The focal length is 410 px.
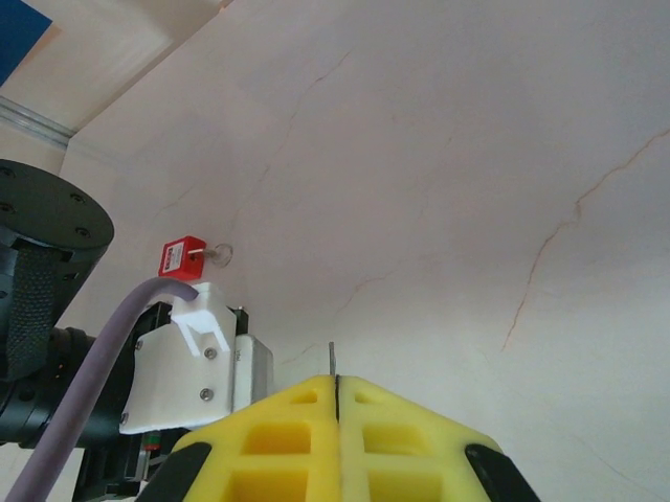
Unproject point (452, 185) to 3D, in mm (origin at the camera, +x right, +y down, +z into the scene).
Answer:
(76, -42, 261)

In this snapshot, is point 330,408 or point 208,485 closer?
point 208,485

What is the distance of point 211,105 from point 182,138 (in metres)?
0.059

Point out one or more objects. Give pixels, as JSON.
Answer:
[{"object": "key", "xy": [332, 359]}]

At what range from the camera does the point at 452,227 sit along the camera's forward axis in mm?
253

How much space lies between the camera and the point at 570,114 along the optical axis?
0.752 ft

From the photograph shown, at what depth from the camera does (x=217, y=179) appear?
1.431 ft

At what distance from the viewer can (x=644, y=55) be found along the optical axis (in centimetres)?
21.5

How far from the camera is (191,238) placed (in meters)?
0.398

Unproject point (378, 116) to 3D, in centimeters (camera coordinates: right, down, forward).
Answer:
(3.5, -10.5, 32.0)

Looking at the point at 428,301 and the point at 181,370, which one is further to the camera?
the point at 428,301

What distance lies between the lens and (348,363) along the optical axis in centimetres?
26.9

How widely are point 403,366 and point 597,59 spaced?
20.7 centimetres

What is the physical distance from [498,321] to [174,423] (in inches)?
6.67

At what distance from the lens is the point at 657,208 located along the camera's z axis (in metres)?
0.191

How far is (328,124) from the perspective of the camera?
0.353 m

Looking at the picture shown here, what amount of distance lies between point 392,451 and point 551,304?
0.550 ft

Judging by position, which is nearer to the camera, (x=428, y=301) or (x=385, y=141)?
(x=428, y=301)
